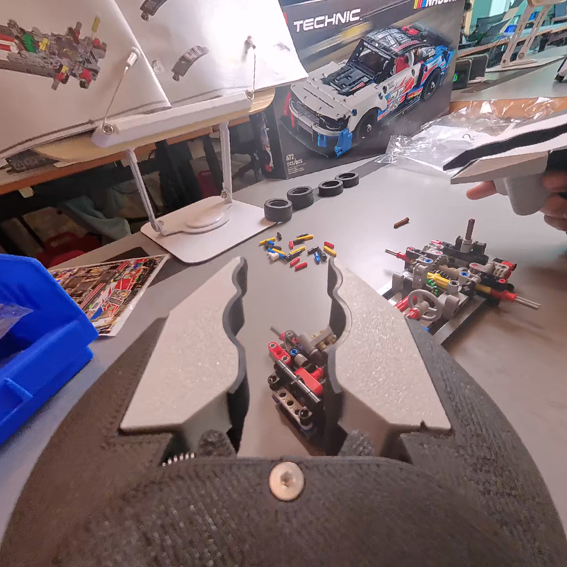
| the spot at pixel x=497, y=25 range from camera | 276 centimetres. |
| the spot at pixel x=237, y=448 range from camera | 18 centimetres. |
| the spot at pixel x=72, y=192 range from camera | 145 centimetres. |
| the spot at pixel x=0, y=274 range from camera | 25 centimetres. |
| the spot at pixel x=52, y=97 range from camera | 29 centimetres. |
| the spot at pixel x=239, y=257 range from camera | 13 centimetres. |
